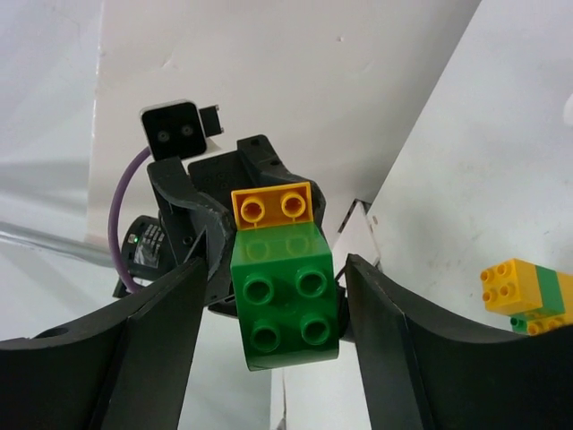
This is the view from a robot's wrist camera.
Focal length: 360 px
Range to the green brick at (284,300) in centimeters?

11.7 centimetres

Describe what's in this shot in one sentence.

A wrist or gripper camera view shows two black fingers at a stack of green and yellow-orange toy bricks, with more bricks on a pale surface to the right and black robot hardware with a purple cable behind.

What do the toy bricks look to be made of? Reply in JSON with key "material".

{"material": "plastic"}

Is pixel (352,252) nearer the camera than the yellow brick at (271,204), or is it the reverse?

the yellow brick at (271,204)

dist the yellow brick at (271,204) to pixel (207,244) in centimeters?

5.8 centimetres

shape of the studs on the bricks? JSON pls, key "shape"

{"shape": "cylindrical"}

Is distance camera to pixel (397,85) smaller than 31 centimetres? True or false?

false

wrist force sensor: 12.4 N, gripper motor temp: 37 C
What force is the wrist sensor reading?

The wrist force sensor reads 12.4 N.

